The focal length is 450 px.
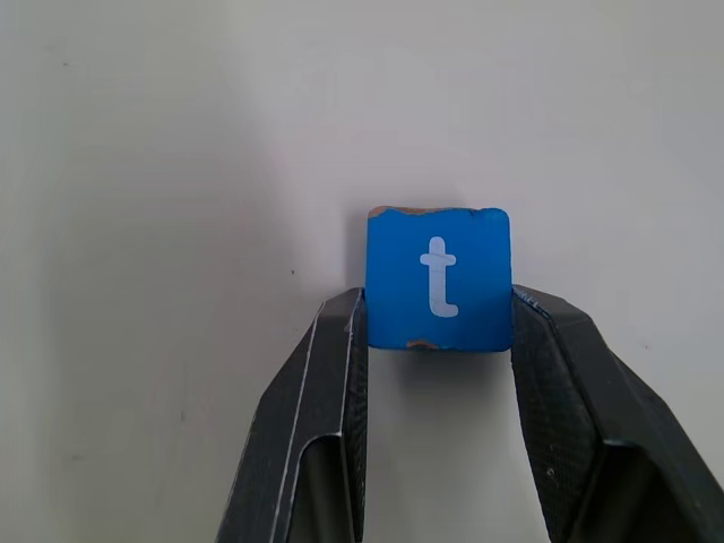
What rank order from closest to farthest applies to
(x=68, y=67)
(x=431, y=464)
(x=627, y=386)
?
(x=627, y=386)
(x=431, y=464)
(x=68, y=67)

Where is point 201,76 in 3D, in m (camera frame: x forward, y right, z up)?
(0.122, -0.042, 0.054)

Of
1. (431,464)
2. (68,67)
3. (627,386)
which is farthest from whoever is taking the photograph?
(68,67)

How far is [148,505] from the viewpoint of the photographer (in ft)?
0.311

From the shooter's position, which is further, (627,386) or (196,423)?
(196,423)

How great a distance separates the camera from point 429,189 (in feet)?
0.373

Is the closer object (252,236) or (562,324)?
(562,324)

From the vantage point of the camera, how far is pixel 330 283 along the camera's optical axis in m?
0.108

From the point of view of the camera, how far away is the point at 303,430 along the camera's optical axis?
0.062 m

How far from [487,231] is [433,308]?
0.82 inches

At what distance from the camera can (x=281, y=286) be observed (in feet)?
0.355

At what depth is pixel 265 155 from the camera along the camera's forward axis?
0.116m

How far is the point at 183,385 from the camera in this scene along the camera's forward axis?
0.331ft

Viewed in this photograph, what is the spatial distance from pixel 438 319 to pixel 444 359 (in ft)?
0.049

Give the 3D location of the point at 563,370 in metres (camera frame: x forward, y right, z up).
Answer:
(0.067, 0.031, -0.015)

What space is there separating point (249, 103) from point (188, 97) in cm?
1.7

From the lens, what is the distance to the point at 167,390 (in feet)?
0.330

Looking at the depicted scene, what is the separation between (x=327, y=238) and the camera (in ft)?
0.365

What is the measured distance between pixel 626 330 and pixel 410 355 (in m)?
0.052

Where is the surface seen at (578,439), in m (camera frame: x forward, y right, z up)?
(0.061, 0.031, -0.023)

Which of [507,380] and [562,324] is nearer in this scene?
[562,324]

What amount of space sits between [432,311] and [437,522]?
41 mm
